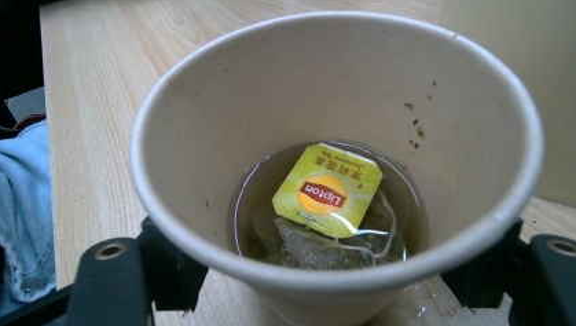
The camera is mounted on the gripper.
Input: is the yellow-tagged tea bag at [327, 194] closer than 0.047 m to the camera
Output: No
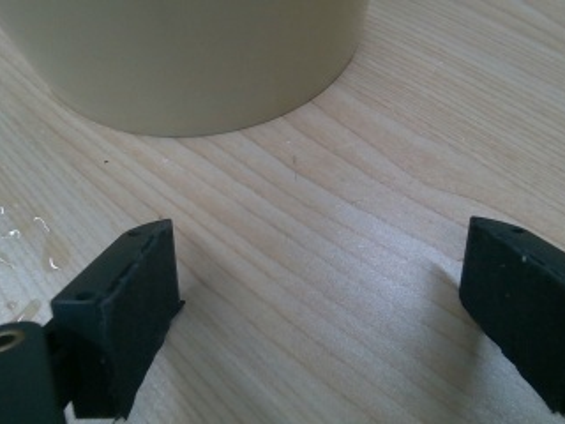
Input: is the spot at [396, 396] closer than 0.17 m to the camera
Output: Yes
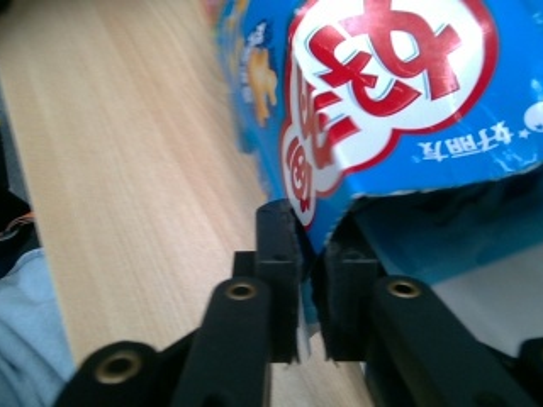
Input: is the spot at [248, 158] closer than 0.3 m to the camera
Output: Yes
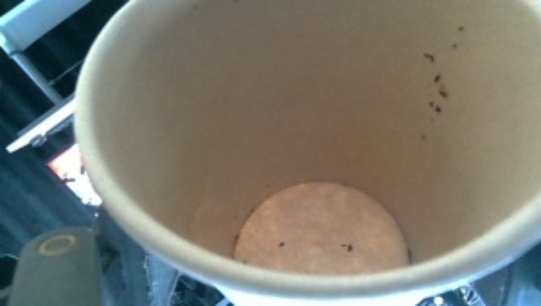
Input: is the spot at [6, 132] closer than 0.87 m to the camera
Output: No
